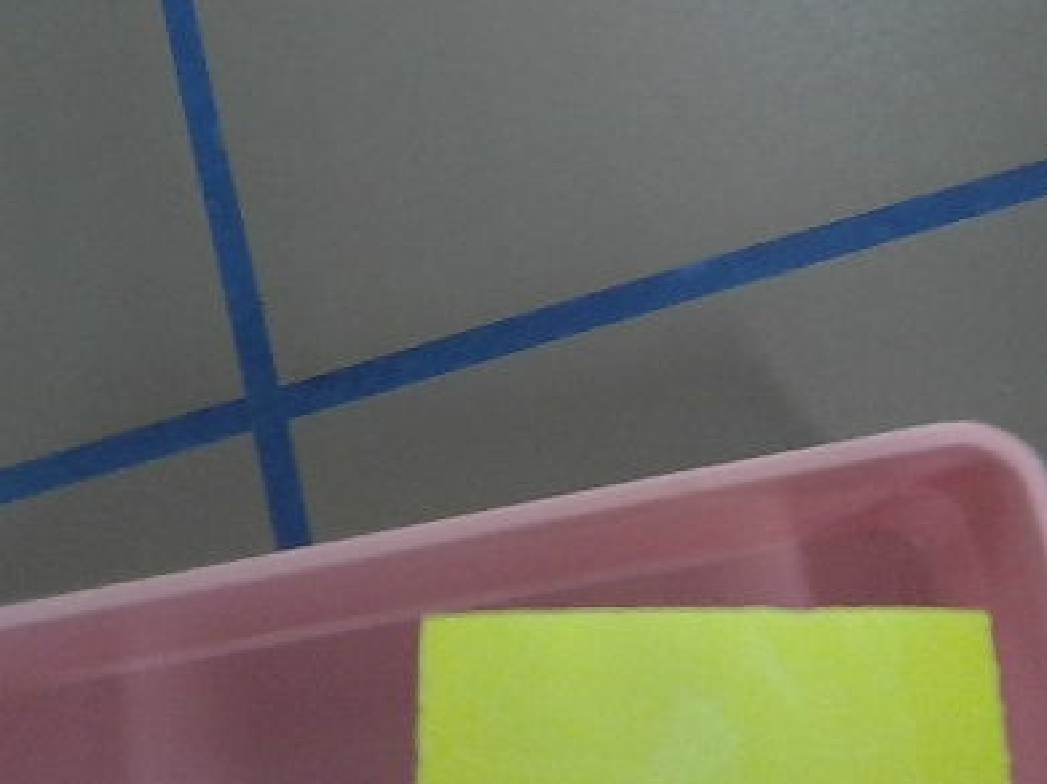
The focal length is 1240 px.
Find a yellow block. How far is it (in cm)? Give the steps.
Position in the image: (721, 747)
Endpoints: (421, 747), (1005, 747)
Size in the image = 1005 - 421 = 584 px
True size ≈ 6.5 cm
Distance = focal length · true size / size in the image = 1240 · 6.5 / 584 = 13.8 cm
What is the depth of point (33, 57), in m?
0.378
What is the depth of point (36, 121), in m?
0.371
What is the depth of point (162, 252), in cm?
35.5
